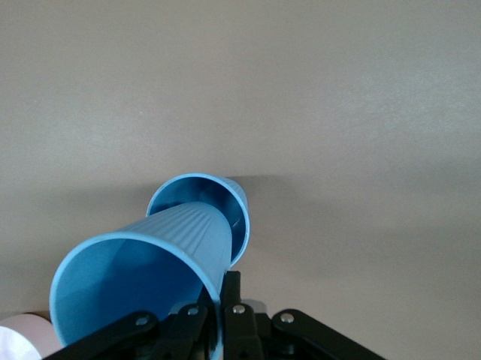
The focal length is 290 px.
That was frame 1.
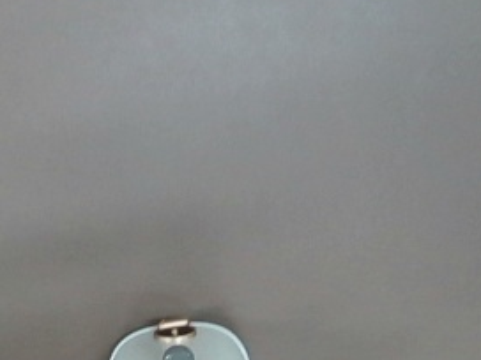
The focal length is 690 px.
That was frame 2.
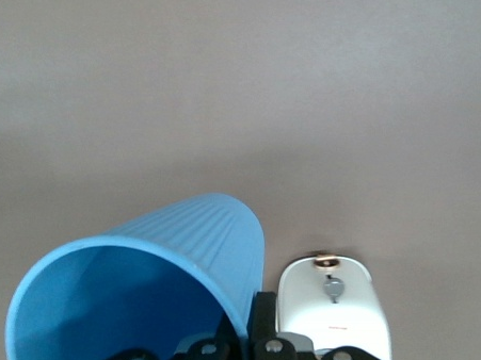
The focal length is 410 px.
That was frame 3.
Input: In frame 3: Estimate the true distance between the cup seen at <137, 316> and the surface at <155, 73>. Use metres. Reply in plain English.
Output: Going straight from the cup seen at <137, 316> to the surface at <155, 73> covers 0.466 m.
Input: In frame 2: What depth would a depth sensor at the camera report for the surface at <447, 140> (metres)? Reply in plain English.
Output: Judging by eye, the surface at <447, 140> is 0.671 m from the camera.
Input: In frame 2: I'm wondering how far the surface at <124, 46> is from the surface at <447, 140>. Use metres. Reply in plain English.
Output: The distance from the surface at <447, 140> to the surface at <124, 46> is 0.318 m.
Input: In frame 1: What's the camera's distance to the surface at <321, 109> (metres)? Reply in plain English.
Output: The surface at <321, 109> appears at a camera distance of 0.303 m.
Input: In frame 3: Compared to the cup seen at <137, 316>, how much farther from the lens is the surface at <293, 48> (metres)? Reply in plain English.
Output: The front-to-back separation from the cup seen at <137, 316> back to the surface at <293, 48> is 0.374 m.
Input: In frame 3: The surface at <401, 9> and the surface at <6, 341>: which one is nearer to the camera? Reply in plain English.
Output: In the comparison between the surface at <401, 9> and the surface at <6, 341>, the closer to the camera is the surface at <6, 341>.
